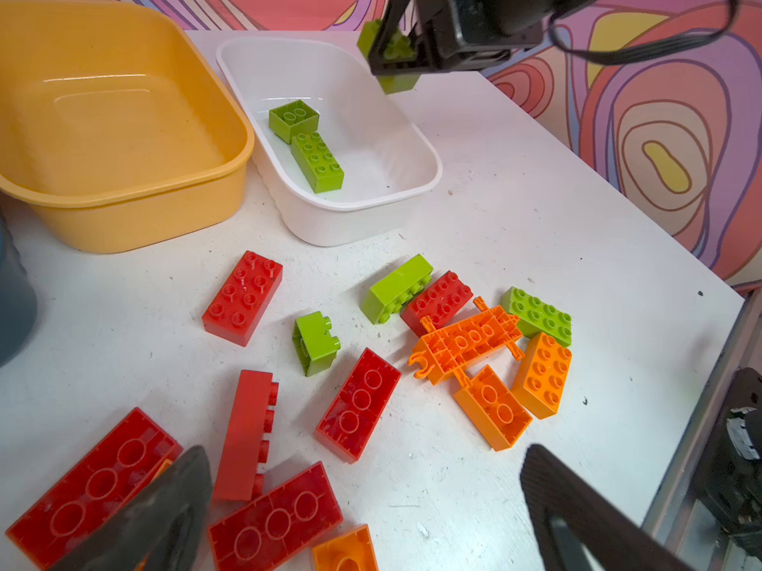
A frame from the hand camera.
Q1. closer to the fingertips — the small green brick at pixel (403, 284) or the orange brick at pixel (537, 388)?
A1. small green brick

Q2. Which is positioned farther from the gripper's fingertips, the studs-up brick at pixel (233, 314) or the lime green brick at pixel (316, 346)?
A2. studs-up brick

